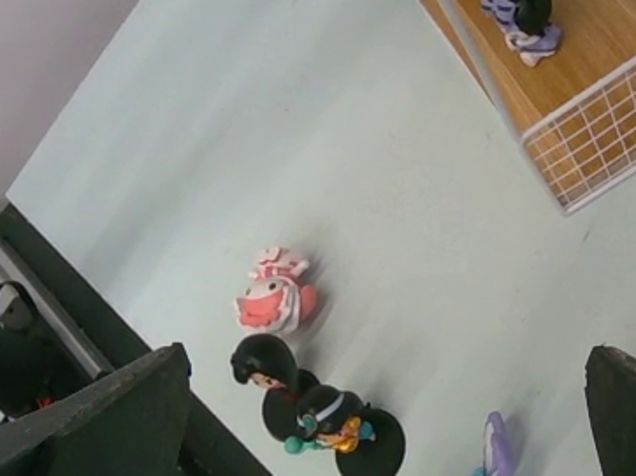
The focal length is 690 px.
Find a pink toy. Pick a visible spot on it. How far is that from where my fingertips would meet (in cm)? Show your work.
Where the fingertips would meet: pixel (386, 356), depth ≈ 14.9 cm
Pink toy: pixel (276, 301), depth ≈ 43.3 cm
Forward = object depth - fingertip depth = 43.3 - 14.9 = 28.4 cm
Right of the fingertips ≈ -7.2 cm
Down from the fingertips ≈ -0.3 cm
Distance = sqrt(forward^2 + right^2 + down^2) = sqrt(28.4^2 + (-7.2)^2 + (-0.3)^2) = 29.3 cm
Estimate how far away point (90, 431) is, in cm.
9.9
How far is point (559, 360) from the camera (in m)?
0.363
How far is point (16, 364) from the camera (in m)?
0.528
